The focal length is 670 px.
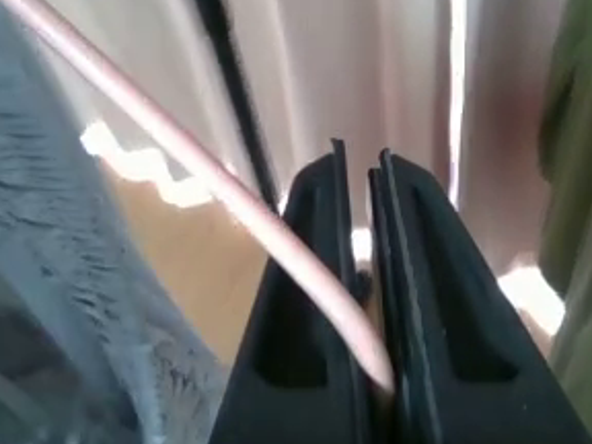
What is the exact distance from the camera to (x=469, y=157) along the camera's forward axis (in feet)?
2.974

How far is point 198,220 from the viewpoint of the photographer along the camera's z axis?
52.48 inches

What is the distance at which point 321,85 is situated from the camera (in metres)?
0.894

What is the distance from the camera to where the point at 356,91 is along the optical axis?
2.892 ft

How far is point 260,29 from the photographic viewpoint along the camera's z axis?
841 mm

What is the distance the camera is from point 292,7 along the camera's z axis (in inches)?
31.04

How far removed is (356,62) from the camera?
2.730ft

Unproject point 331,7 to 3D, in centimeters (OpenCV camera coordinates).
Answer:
(4.1, -24.5, 76.4)

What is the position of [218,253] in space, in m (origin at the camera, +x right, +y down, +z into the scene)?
(-0.145, 0.060, 1.284)

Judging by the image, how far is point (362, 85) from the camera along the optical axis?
0.864 m

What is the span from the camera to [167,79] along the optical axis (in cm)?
104.4

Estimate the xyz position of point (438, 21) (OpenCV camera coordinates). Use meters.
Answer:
(0.156, -0.219, 0.728)
